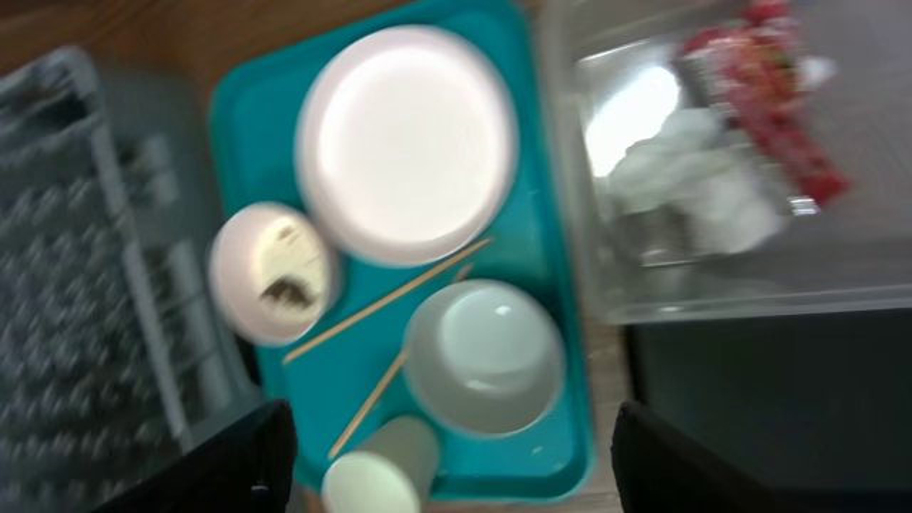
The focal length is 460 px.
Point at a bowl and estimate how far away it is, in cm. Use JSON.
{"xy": [274, 275], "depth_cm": 42.6}
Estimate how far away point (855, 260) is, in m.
0.295
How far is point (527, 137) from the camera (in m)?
0.351
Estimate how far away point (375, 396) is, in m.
0.423
